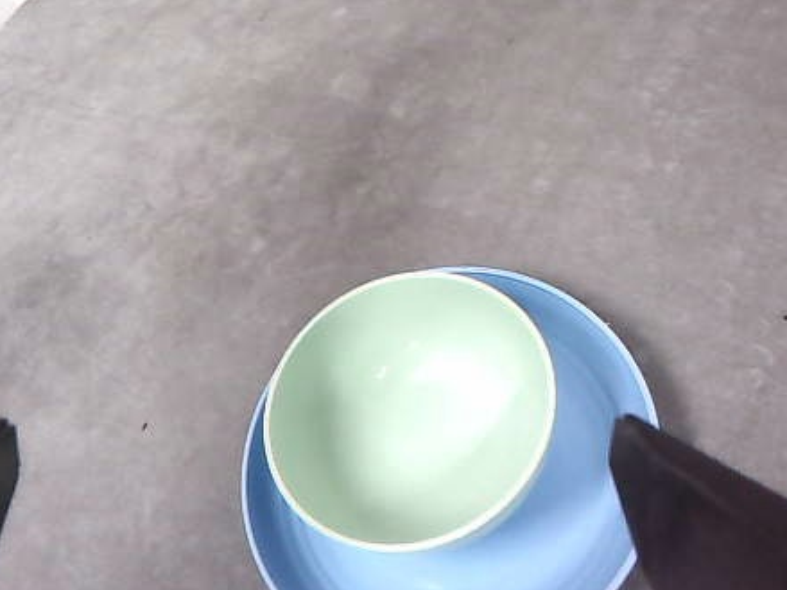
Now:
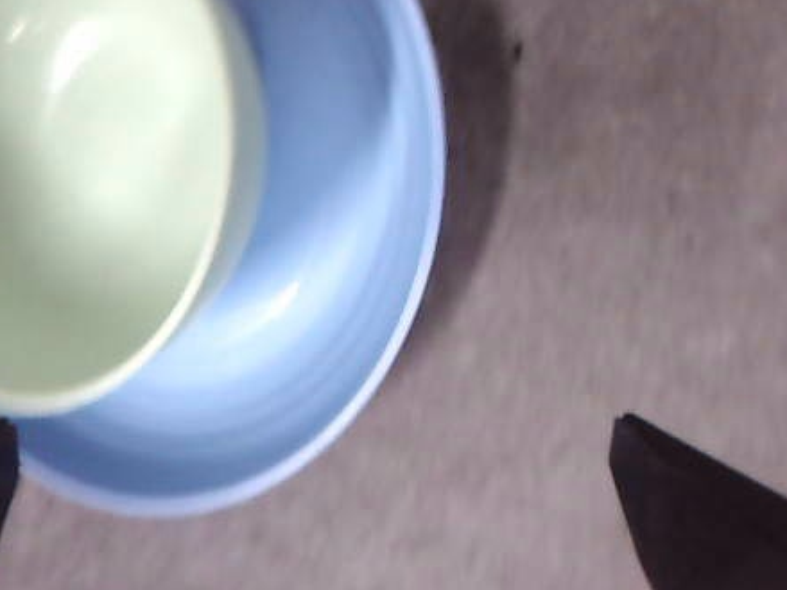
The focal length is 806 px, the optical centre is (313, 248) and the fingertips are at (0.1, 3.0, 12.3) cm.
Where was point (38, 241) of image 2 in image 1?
[347, 475]
